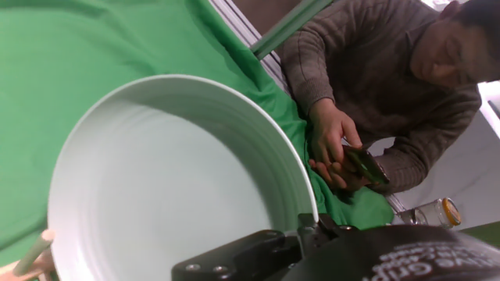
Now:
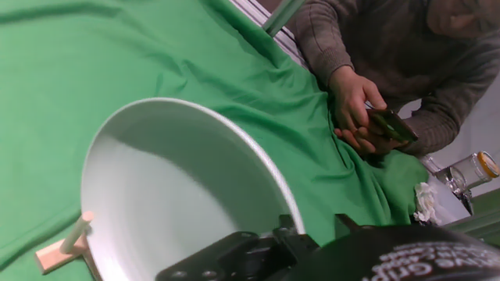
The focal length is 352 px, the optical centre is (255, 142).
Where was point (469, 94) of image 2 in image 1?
[441, 140]
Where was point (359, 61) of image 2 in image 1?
[340, 92]
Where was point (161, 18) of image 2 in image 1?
[147, 25]
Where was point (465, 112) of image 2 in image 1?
[435, 156]
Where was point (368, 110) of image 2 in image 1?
[344, 146]
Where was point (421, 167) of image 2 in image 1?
[387, 206]
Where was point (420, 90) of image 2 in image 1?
[395, 129]
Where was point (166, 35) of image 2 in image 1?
[151, 44]
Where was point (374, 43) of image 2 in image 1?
[357, 77]
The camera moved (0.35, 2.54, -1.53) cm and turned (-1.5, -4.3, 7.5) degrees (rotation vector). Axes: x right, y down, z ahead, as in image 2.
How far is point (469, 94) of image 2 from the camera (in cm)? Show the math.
In image 1: (441, 140)
Lens distortion: small
Corrected for the turn = (441, 140) rotated by (1.5, 4.3, -7.5) degrees = (474, 103)
Disparity in y = 103 - 94 = 9 px, too small to triangulate
Depth ≈ 91.2 cm
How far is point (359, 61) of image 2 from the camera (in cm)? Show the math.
In image 1: (340, 92)
Lens distortion: small
Corrected for the turn = (340, 92) rotated by (1.5, 4.3, -7.5) degrees = (361, 69)
Disparity in y = 69 - 61 = 8 px, too small to triangulate
Depth ≈ 101.4 cm
